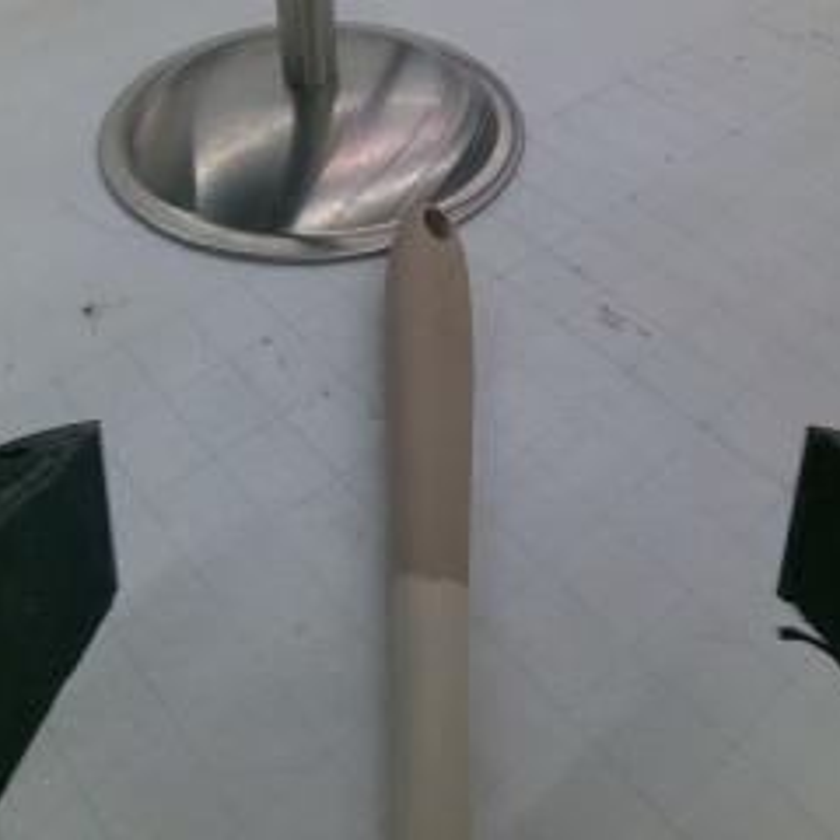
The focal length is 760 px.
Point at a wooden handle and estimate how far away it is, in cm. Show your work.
Pixel: (428, 509)
Edge pixels: (390, 523), (467, 523)
Size in pixels = 467 − 390 = 77 px
Real size ≈ 1.6 cm
Depth = focal length × real size ÷ size in pixels = 760 × 1.6 ÷ 77 = 15.8 cm
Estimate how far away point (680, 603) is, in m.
0.161
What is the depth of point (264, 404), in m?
0.194
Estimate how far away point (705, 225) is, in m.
0.237
